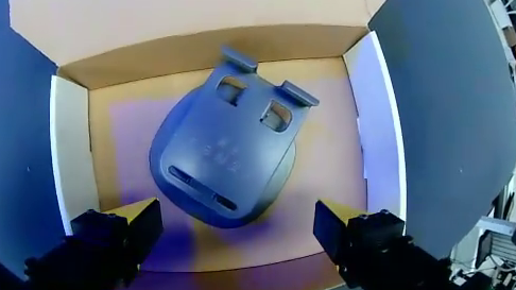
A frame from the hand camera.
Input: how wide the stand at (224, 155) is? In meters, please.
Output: 0.079 m
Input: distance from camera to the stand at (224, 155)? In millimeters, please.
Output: 110 mm
